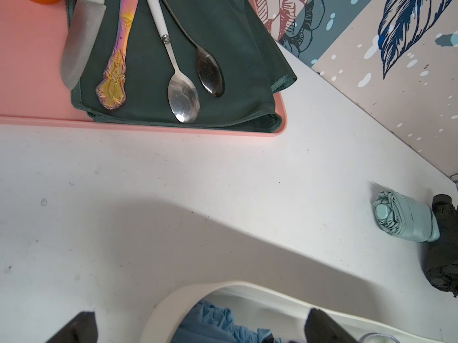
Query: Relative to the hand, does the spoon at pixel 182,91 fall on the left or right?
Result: left
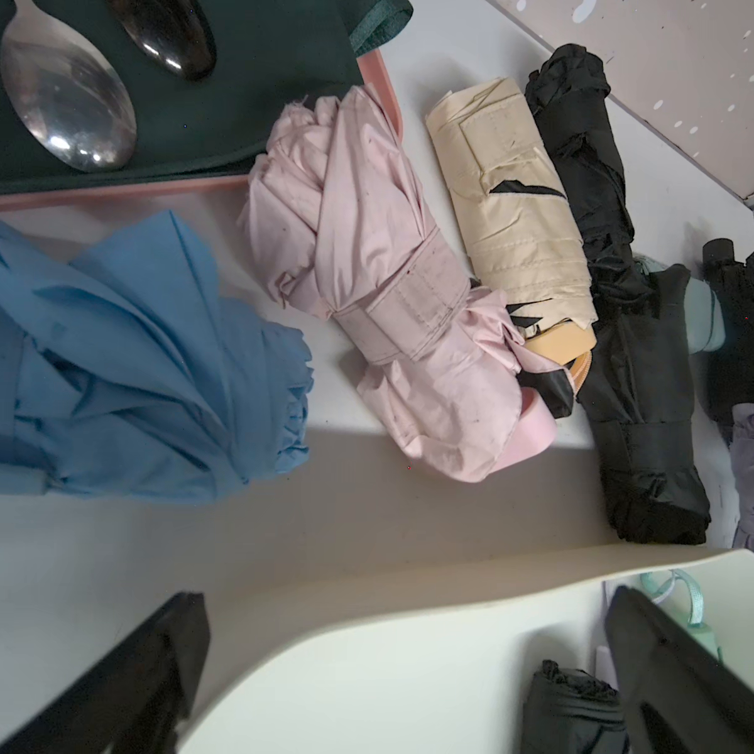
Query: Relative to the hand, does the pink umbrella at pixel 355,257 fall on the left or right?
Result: left
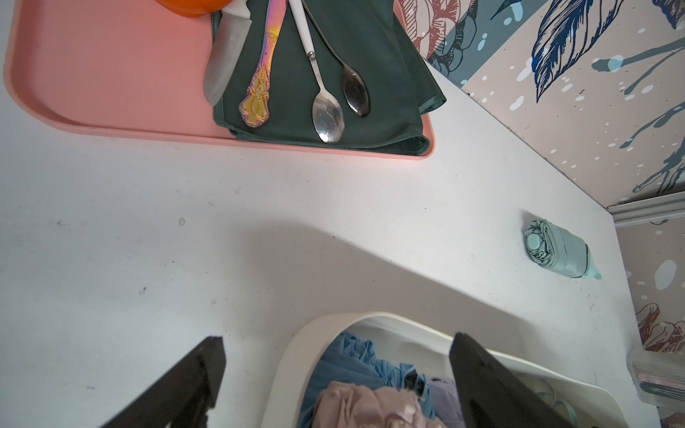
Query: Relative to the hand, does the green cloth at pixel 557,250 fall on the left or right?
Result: right
